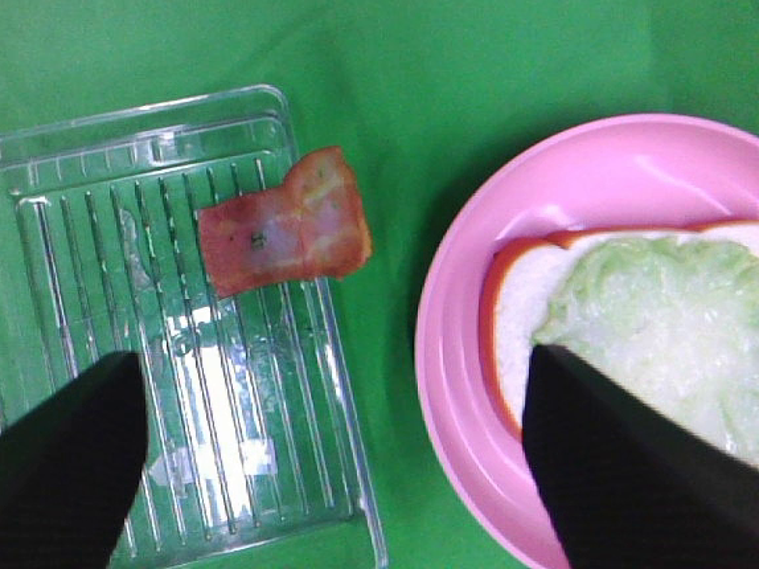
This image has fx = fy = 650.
To be level with the bacon, the gripper must still advance 13.1 cm.
The plate at (628,171) lies to the gripper's right.
The plate at (628,171) has a depth from the camera of 30.4 cm.
To center on the bacon, the arm must translate left.
